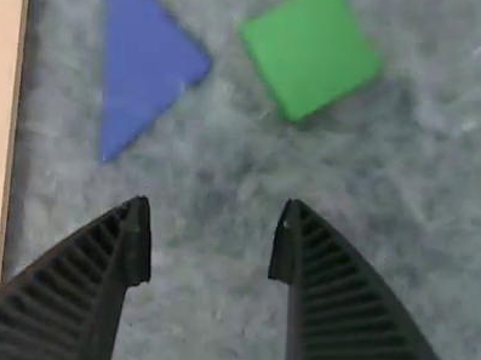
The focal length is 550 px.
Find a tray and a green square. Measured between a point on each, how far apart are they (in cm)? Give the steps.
Tray: pixel (7, 107), depth ≈ 17.0 cm
Green square: pixel (310, 49), depth ≈ 18.1 cm
Offset across the image ≈ 9.8 cm
Depth offset = 18.1 - 17.0 = 1.1 cm
Total distance = √(offset across the image² + depth offset²) = √(9.8² + 1.1²) = 9.9 cm
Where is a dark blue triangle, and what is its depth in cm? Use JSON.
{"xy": [142, 62], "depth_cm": 17.7}
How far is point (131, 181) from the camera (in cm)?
18.2
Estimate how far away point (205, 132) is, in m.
0.184
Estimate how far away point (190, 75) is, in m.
0.179
